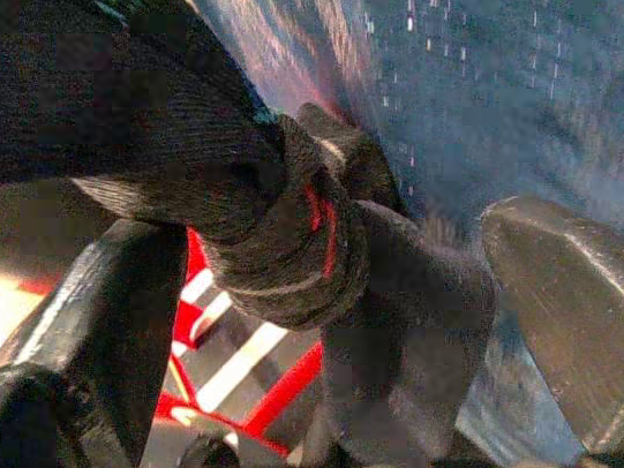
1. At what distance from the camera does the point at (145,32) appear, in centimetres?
Approx. 6.2 centimeters.
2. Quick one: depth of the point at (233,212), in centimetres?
Approx. 8.8 centimeters.
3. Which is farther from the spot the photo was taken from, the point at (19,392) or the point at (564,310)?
The point at (564,310).
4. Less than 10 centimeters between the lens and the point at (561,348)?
Yes.
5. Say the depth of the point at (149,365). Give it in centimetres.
Approx. 7.1 centimeters.
